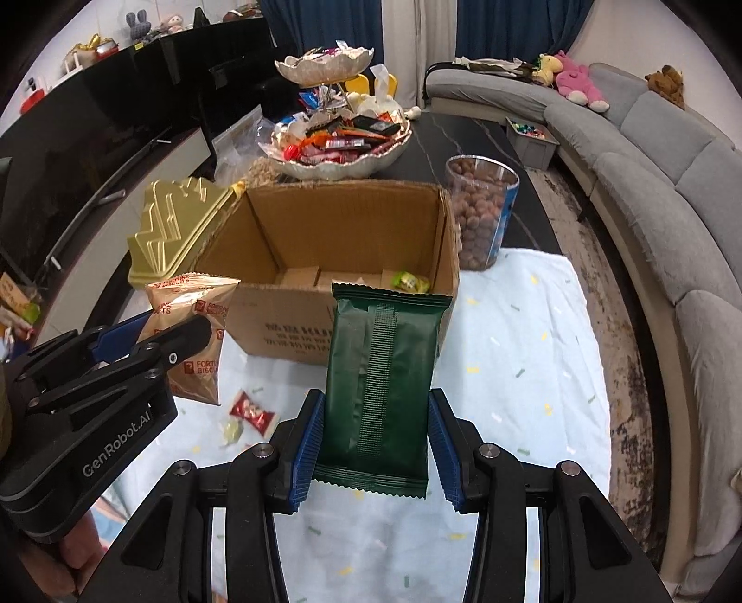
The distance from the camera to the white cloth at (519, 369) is 31.4 centimeters.
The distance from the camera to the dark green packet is 12.0 centimeters.
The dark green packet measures 4.2 centimeters across.
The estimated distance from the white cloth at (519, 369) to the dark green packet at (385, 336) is 26.4 centimeters.
